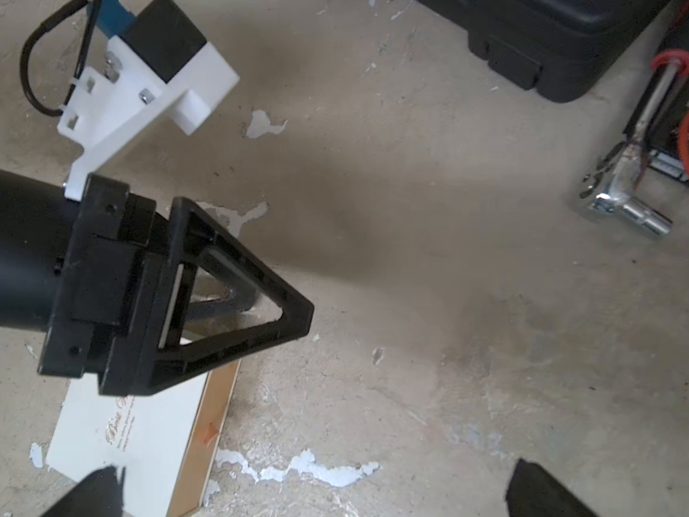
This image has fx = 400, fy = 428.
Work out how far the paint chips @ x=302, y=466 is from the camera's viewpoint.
approximately 229 millimeters
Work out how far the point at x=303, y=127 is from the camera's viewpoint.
approximately 277 millimeters
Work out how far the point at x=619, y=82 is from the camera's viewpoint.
approximately 235 millimeters
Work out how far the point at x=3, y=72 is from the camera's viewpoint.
approximately 373 millimeters
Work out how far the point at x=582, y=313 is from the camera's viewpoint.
approximately 215 millimeters
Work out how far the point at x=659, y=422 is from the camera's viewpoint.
approximately 198 millimeters
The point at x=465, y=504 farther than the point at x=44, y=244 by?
approximately 71 millimeters
